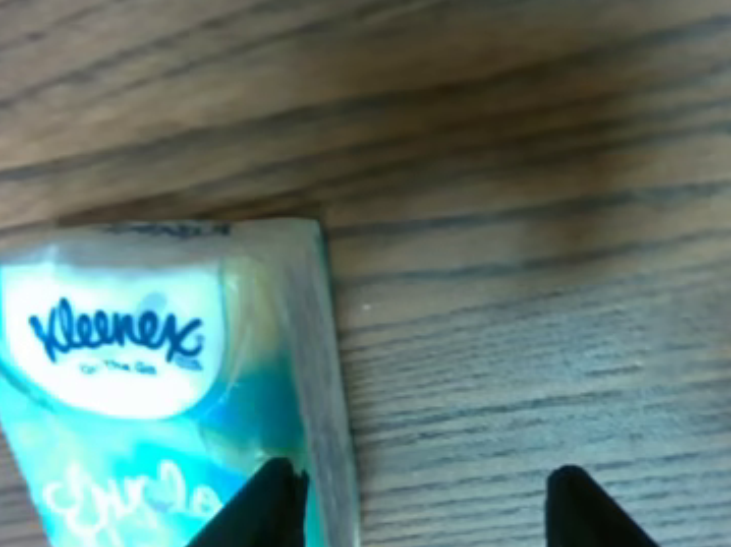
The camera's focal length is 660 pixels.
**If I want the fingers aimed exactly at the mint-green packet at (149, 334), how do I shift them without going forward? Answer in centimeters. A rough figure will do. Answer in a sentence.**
Before approaching the mint-green packet at (149, 334), the arm must first move 4 centimetres left and 2 centimetres up.

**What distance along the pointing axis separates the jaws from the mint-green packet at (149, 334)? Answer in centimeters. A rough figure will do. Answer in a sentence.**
Moving straight along its axis, the tool tip reaches the level of the mint-green packet at (149, 334) after 1 centimetre.

